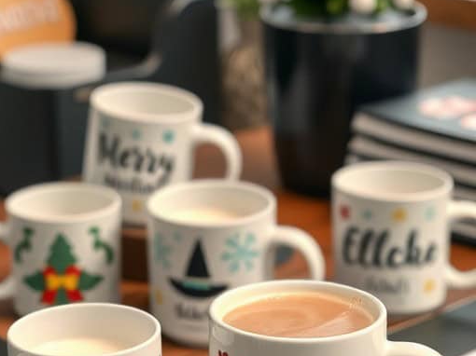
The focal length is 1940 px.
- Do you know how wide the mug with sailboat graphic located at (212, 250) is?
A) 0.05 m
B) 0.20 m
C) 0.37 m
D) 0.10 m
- D
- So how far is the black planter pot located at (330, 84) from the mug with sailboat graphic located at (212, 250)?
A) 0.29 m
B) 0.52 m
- A
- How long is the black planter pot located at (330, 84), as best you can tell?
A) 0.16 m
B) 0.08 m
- A
